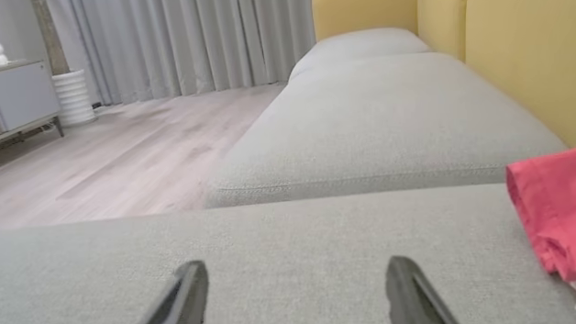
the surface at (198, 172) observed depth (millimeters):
1860
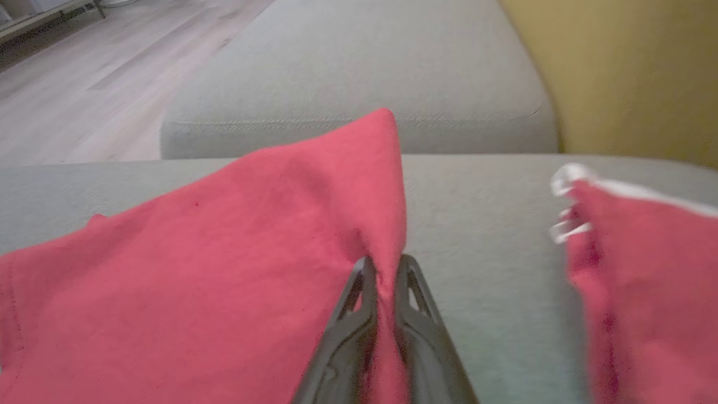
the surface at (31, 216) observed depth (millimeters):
286
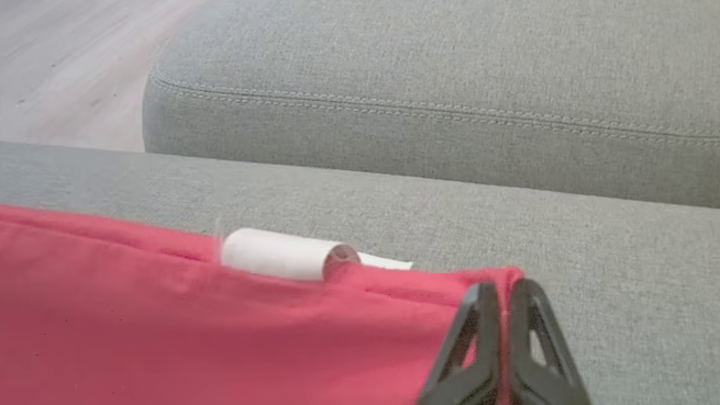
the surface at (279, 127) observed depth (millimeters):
450
